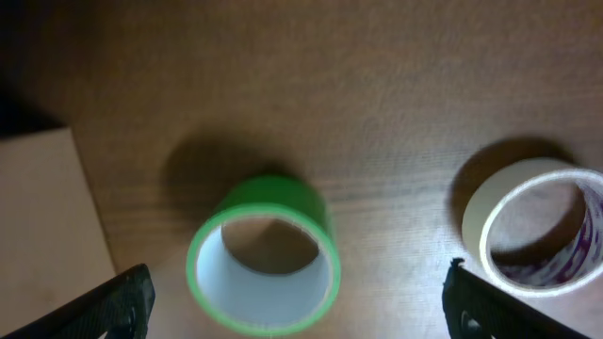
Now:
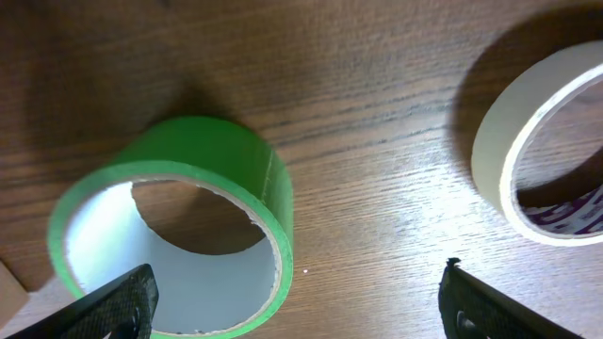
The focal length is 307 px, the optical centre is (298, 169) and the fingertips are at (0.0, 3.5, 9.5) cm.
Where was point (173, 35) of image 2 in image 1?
[276, 126]
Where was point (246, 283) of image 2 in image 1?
[296, 296]
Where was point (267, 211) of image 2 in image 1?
[325, 234]
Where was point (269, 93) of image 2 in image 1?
[330, 167]
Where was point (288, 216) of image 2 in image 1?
[335, 244]
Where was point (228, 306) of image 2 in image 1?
[284, 311]
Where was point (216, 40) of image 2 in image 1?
[302, 132]
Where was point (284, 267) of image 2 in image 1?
[333, 279]
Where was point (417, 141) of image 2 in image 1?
[425, 209]
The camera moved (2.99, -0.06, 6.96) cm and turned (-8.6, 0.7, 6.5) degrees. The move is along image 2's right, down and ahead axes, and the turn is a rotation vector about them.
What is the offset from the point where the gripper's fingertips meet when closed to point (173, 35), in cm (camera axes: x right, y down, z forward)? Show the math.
In image 1: (276, 126)
Lens distortion: small
Without the rotation = (276, 126) rotated by (8.6, -0.7, -6.5) degrees = (264, 81)
Disparity in x = 264 - 173 = 91 px
Pixels from centre = 264 - 298 = -34 px
Depth = (focal length × move right - pixels from centre × move ahead) / disparity = (307 × 2.99 - (-34) × 6.96) / 91 = (917.93 - (-236.64)) / 91 = 1154.57 / 91 = 12.7 cm
Right of the camera = (x - centre x) × depth / focal length = (173 - 298) × 12.7 / 307 = -5.2 cm
Down from the camera = (y - centre y) × depth / focal length = (35 - 169) × 12.7 / 307 = -5.5 cm
Offset = (right, down, depth) - fingertips = (-5.2, -5.5, 12.7) - (0.0, 3.5, 9.5) = (-5.2, -9.0, 3.2) cm
If I closed now, would that point be between the fingertips? no
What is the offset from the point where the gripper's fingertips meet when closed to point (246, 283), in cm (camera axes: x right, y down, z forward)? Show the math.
In image 1: (296, 296)
Lens distortion: small
Without the rotation = (296, 296) rotated by (8.6, -0.7, -6.5) degrees = (304, 245)
Disparity in x = 304 - 246 = 58 px
Pixels from centre = 304 - 298 = 6 px
Depth = (focal length × move right - pixels from centre × move ahead) / disparity = (307 × 2.99 - 6 × 6.96) / 58 = (917.93 - 41.76) / 58 = 876.17 / 58 = 15.1 cm
Right of the camera = (x - centre x) × depth / focal length = (246 - 298) × 15.1 / 307 = -2.6 cm
Down from the camera = (y - centre y) × depth / focal length = (283 - 169) × 15.1 / 307 = 5.6 cm
Offset = (right, down, depth) - fingertips = (-2.6, 5.6, 15.1) - (0.0, 3.5, 9.5) = (-2.6, 2.1, 5.6) cm
If I closed now, would that point be between the fingertips? no
